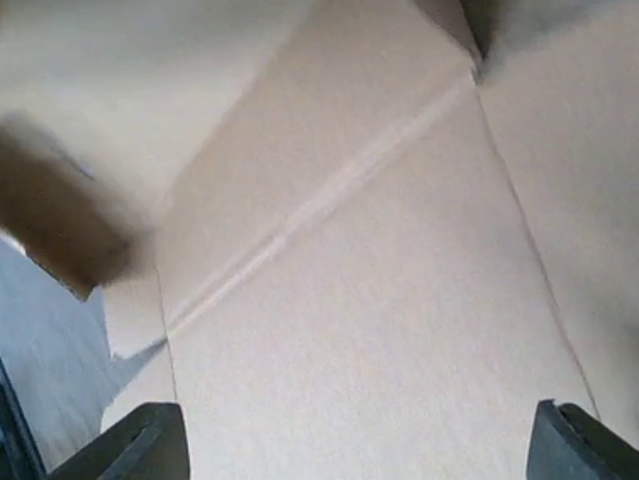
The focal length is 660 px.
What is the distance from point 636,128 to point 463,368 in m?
0.060

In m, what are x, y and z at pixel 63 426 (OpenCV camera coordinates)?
(-0.145, 0.106, 0.387)

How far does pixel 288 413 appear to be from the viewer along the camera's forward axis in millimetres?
194

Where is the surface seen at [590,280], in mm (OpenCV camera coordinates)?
(48, 7, 115)

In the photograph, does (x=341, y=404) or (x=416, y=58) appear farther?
(x=341, y=404)

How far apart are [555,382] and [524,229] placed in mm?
29

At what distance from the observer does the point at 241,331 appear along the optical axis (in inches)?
8.58

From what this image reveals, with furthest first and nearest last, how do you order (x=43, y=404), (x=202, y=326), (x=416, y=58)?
(x=43, y=404) → (x=202, y=326) → (x=416, y=58)

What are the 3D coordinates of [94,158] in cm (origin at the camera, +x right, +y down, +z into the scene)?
(-8.5, -3.1, 25.2)

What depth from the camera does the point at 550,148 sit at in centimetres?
12.3

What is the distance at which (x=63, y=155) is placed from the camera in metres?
0.249

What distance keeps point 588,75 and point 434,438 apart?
82mm

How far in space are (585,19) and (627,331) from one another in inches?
2.21

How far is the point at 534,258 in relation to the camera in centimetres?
12.5

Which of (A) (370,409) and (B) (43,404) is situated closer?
(A) (370,409)

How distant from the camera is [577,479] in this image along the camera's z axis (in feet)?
0.254

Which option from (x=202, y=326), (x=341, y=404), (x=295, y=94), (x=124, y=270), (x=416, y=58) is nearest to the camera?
(x=416, y=58)

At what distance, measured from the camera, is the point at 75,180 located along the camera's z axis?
0.861ft

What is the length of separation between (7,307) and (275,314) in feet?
1.292

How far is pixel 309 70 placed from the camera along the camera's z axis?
19.0cm

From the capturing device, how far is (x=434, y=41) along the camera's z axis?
0.148 meters

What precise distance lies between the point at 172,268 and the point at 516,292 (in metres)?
0.167

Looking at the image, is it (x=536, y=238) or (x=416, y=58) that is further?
(x=416, y=58)
